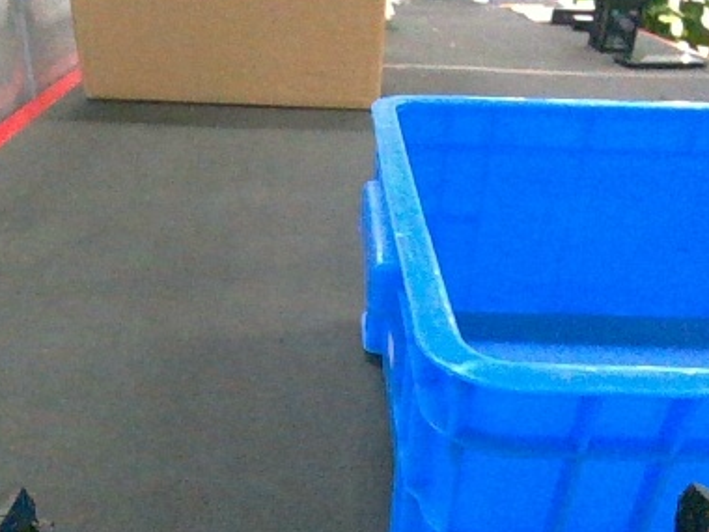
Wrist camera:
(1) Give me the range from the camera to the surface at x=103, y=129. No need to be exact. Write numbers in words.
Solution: One hundred centimetres
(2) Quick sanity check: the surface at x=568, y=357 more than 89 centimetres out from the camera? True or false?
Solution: False
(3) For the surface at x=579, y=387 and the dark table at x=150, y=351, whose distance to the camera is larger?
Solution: The dark table at x=150, y=351
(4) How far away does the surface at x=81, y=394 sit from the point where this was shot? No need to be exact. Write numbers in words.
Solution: Forty-seven centimetres
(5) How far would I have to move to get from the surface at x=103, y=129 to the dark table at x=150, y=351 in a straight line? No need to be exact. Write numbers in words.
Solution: Fifty-seven centimetres
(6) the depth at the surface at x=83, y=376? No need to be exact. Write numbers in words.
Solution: Forty-nine centimetres
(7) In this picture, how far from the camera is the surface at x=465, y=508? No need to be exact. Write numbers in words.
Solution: Twenty-five centimetres
